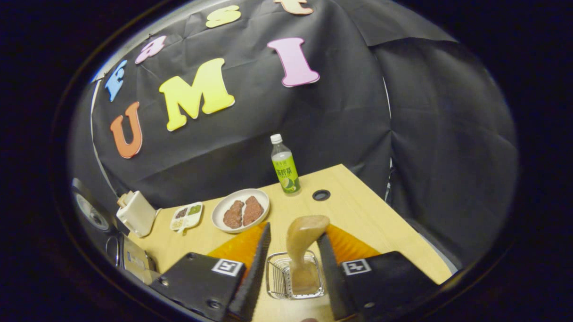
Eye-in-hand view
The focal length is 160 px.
Of the wooden table @ (362,213) and the spot at (268,201), the shallower in depth is the wooden table @ (362,213).
Of the green bottle @ (284,165) and the spot at (187,132), the shallower in depth is the green bottle @ (284,165).
Of the spot at (258,72) and the spot at (297,162), the shallower in depth is the spot at (258,72).
Of the spot at (269,165) and the plate @ (241,210), the shallower in depth is the plate @ (241,210).
Of the spot at (282,56) and the spot at (359,232), the shallower in depth is the spot at (359,232).
Measured in 3D, the distance from the wooden table @ (362,213) to the green bottle @ (284,165) is twenty-five centimetres.
